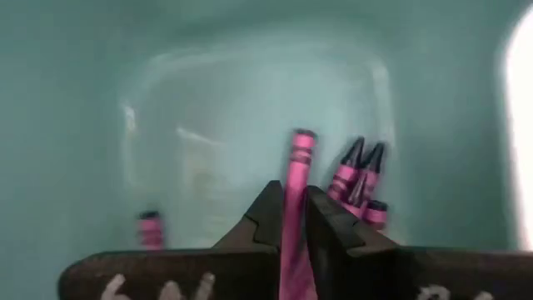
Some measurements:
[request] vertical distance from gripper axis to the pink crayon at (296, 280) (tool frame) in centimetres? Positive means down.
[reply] 2.7
